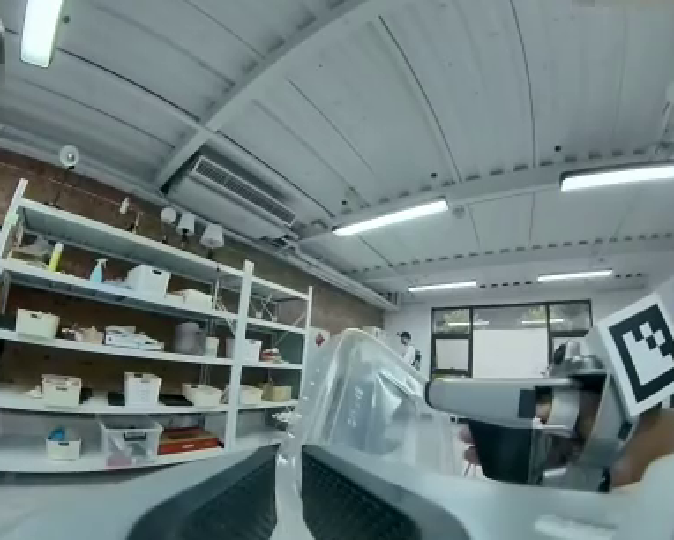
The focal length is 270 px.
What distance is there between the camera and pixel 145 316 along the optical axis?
203.1cm

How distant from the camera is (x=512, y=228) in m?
3.367

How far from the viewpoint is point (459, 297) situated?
5.851 m

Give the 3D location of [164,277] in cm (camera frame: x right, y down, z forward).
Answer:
(-131.3, 2.5, 178.1)

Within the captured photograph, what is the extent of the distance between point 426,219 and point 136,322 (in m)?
3.405

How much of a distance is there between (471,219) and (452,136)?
141.1 centimetres

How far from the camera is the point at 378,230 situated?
367.4 centimetres

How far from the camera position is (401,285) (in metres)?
5.682

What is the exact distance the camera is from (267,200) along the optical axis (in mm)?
2661

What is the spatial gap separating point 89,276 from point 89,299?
0.674 ft

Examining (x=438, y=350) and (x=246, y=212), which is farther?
(x=438, y=350)

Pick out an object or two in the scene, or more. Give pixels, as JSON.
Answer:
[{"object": "bag", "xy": [366, 394]}]

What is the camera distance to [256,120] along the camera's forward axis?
2007mm

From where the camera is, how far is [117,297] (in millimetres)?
1668

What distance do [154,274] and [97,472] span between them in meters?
1.624

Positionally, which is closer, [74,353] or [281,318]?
[74,353]

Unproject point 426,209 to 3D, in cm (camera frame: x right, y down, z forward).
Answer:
(83.4, -57.4, 253.1)
